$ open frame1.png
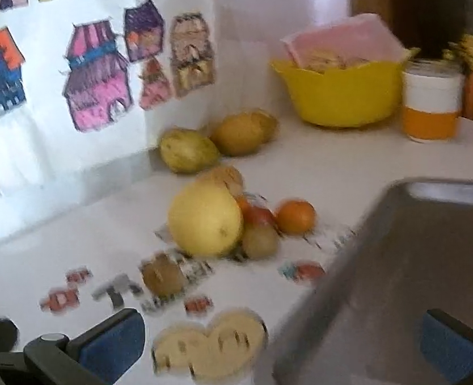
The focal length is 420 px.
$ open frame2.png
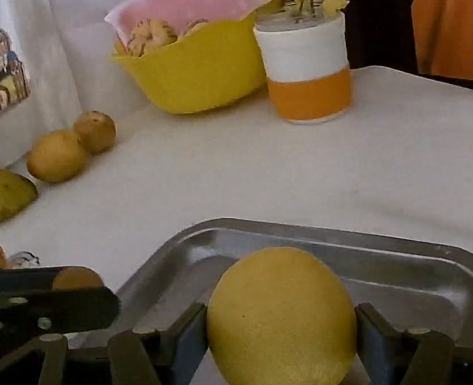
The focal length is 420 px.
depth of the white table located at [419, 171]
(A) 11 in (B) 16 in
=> A
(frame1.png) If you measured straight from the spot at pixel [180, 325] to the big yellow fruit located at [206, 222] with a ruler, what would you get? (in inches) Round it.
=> 3 in
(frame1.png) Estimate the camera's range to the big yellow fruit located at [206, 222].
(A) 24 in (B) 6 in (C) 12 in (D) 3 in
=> C
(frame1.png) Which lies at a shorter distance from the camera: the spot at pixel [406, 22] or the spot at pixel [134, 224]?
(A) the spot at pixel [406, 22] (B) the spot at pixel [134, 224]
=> B
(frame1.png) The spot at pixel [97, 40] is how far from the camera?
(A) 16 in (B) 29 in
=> A
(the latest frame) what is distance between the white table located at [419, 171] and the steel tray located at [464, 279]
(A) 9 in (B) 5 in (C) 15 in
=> B
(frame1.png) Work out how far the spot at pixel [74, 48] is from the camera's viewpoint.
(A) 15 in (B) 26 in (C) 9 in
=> A
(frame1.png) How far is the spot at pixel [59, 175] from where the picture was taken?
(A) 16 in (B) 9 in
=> A
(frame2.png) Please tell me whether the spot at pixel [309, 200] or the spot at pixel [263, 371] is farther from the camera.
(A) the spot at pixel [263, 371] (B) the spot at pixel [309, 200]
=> B
